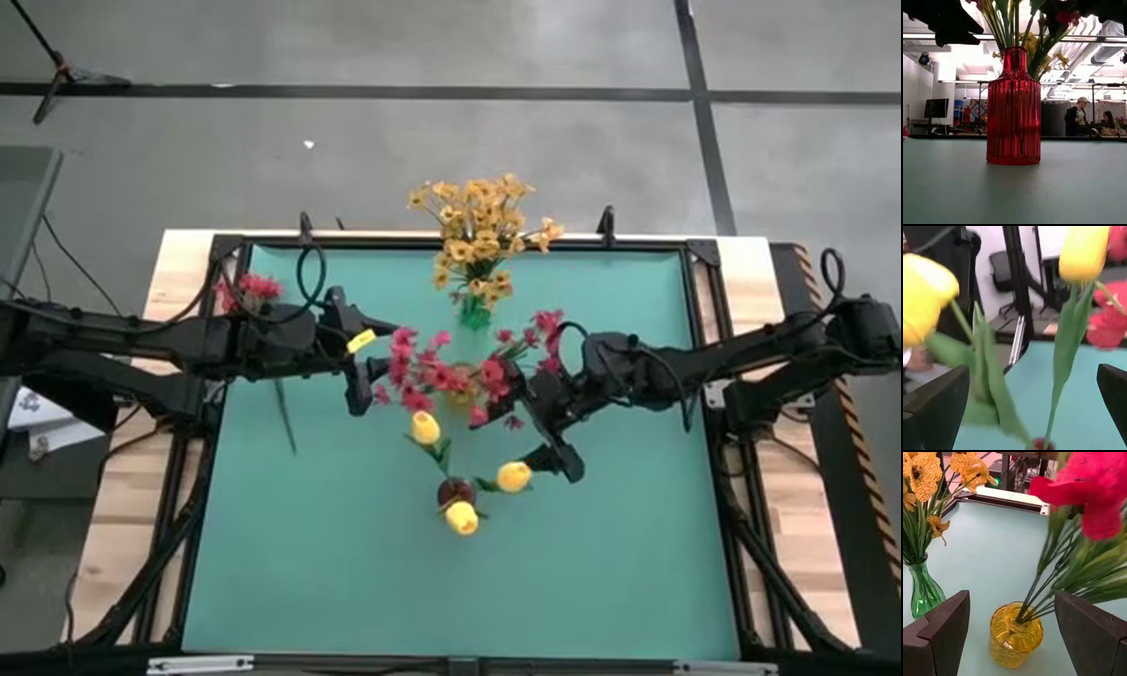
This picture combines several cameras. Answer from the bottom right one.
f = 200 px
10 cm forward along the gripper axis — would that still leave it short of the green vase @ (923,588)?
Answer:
yes
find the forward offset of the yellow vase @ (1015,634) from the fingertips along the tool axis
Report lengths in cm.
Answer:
Looks like 10.4 cm.
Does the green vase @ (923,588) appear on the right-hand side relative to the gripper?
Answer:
no
